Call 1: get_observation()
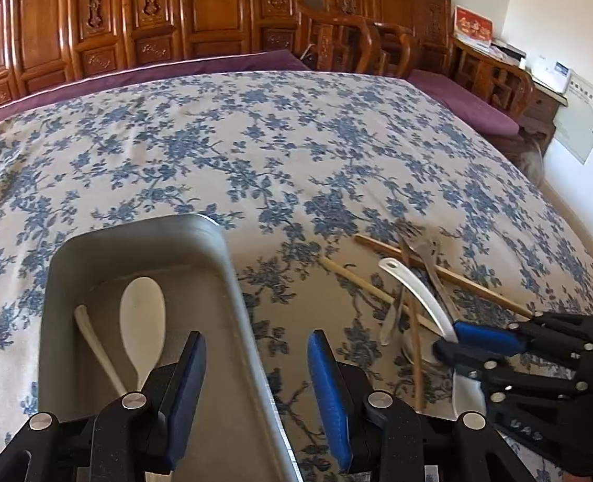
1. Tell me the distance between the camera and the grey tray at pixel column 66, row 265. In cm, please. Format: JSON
{"estimate_cm": 17.6}
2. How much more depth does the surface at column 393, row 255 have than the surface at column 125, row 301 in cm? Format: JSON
{"estimate_cm": 8.8}
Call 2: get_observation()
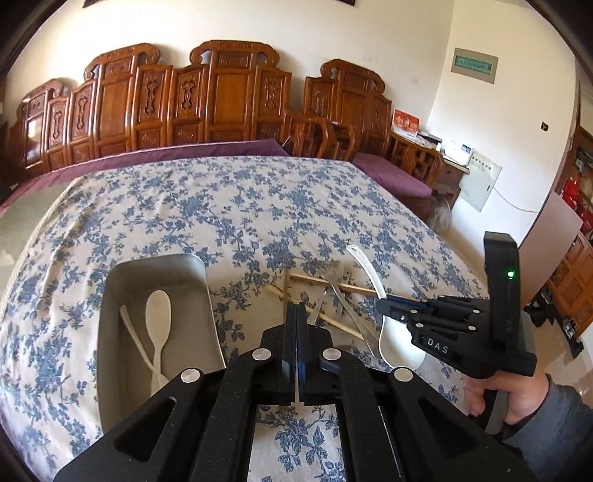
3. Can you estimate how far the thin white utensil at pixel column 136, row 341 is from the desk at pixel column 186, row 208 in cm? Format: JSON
{"estimate_cm": 28.2}
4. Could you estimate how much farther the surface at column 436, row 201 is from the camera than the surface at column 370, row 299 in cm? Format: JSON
{"estimate_cm": 116.7}
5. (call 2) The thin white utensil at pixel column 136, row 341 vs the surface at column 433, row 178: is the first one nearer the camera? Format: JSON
{"estimate": true}
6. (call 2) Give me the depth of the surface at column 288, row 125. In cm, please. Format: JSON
{"estimate_cm": 114.2}
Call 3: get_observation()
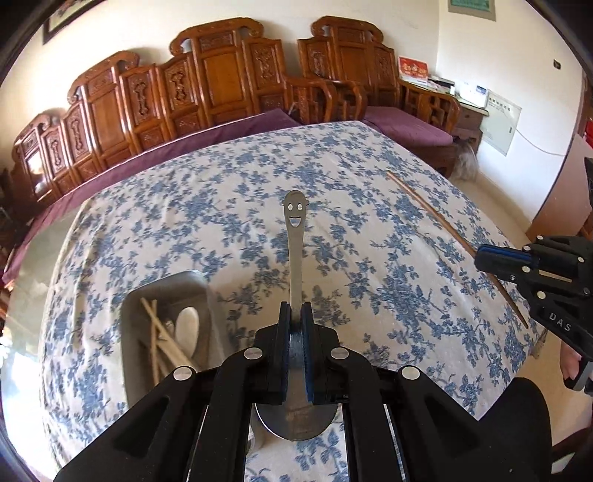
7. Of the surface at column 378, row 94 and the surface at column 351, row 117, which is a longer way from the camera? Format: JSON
{"estimate": "surface at column 378, row 94"}
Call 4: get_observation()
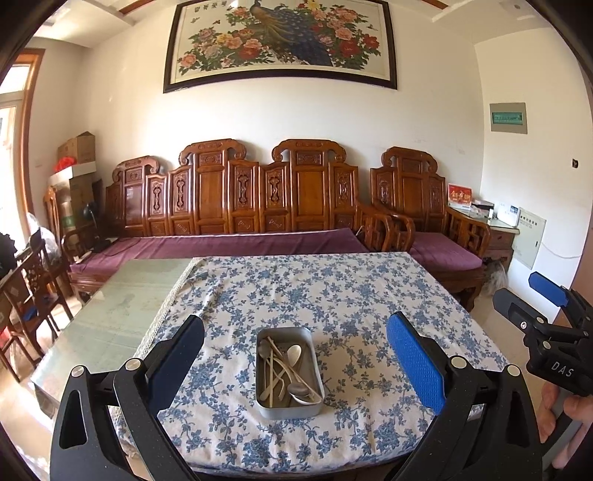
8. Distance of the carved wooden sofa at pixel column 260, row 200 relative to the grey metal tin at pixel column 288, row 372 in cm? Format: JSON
{"estimate_cm": 127.7}
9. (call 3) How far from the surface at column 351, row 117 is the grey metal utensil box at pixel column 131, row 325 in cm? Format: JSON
{"estimate_cm": 101.0}
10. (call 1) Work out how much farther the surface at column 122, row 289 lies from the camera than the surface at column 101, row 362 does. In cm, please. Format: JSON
{"estimate_cm": 5.0}
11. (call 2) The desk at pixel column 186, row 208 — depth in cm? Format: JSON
{"estimate_cm": 39.6}
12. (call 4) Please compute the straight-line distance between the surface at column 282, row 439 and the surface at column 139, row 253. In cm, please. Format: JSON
{"estimate_cm": 137.3}
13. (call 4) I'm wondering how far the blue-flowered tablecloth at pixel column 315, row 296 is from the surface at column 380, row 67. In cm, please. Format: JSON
{"estimate_cm": 172.5}
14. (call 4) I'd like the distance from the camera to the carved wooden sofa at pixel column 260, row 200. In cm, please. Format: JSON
{"estimate_cm": 151.8}
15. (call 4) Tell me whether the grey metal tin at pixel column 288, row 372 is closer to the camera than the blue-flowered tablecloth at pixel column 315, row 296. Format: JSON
{"estimate": true}
